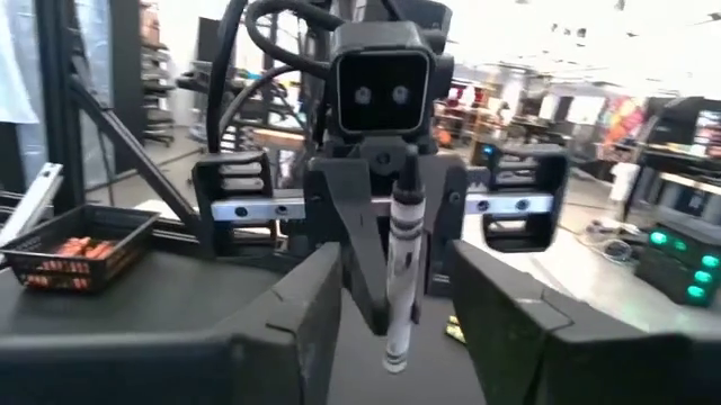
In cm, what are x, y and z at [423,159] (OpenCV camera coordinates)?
(3.0, -2.0, 17.2)

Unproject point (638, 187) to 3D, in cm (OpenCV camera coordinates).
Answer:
(250.2, -12.5, 327.2)

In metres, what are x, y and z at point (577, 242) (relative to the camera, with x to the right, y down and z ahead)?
(2.005, 0.381, 3.366)

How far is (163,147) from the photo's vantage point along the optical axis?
4104mm

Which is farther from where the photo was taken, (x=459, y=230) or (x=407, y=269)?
(x=459, y=230)

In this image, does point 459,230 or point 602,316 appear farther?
point 459,230

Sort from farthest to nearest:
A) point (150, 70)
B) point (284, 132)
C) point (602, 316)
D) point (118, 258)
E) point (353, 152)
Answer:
1. point (150, 70)
2. point (284, 132)
3. point (118, 258)
4. point (353, 152)
5. point (602, 316)

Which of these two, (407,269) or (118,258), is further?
(118,258)

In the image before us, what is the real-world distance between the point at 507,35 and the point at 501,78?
509 mm

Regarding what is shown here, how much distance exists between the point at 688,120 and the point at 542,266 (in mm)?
2006

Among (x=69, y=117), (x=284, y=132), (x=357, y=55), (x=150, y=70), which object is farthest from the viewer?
(x=150, y=70)

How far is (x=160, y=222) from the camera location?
562 mm

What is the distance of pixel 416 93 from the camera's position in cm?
18.4

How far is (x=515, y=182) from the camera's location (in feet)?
0.64

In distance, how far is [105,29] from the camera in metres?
2.75

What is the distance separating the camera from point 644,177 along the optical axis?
10.460ft

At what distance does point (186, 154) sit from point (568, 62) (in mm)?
4681

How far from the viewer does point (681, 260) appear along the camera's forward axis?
252.0cm

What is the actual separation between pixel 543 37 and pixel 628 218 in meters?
2.48

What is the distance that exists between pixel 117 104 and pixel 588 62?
16.715 ft

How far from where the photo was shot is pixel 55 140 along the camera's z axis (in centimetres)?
51.3

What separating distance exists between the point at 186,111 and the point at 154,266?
4.51 m

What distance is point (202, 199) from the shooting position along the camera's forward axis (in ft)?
0.59
